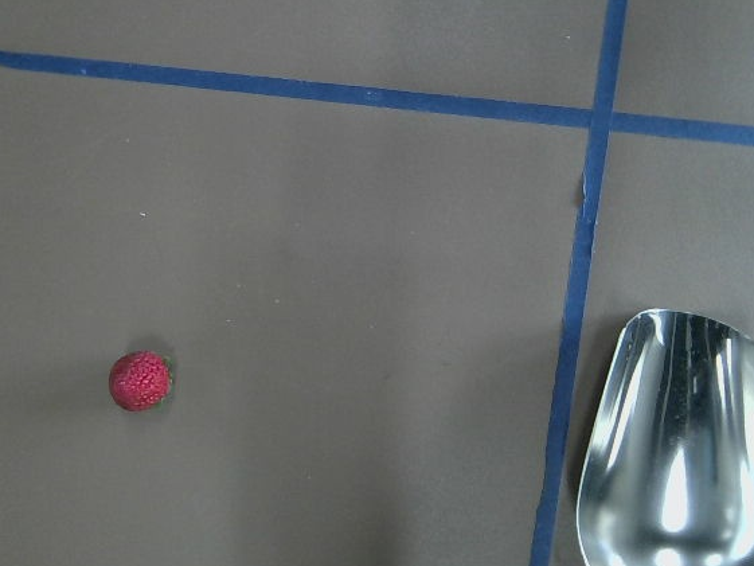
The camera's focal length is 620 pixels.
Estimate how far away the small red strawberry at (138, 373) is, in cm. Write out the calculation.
True span: about 3.0 cm
Edges: (133, 352), (147, 407)
Span in pixels = sqrt((147 - 133)^2 + (407 - 352)^2) = 57 px
Distance = focal length * true span / span in pixels = 620 * 3.0 / 57 = 32.6 cm
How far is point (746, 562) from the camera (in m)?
0.299
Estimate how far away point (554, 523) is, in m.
0.324
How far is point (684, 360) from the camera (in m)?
0.309
